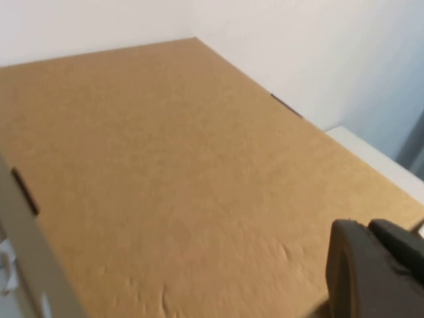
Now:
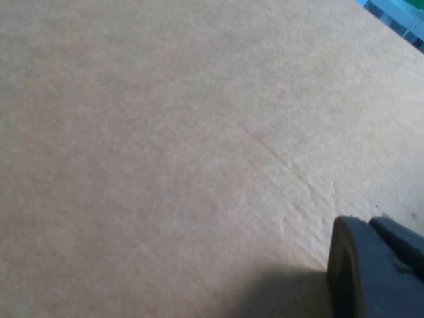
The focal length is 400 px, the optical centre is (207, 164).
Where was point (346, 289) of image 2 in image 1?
on the gripper
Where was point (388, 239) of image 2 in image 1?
on the gripper
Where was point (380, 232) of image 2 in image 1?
on the gripper
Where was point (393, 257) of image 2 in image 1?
on the gripper
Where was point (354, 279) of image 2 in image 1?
on the gripper
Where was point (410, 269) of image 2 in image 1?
on the gripper
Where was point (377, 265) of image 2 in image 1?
on the gripper
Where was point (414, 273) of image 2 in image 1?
on the gripper
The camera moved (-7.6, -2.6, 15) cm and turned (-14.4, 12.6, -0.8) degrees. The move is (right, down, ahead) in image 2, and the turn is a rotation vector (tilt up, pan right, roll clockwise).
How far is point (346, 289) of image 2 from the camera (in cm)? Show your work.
Match in image 1: it moves with the camera, so can't triangulate
Depth ≈ 10.1 cm
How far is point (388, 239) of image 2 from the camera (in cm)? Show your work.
Match in image 1: it moves with the camera, so can't triangulate
Depth ≈ 10.1 cm
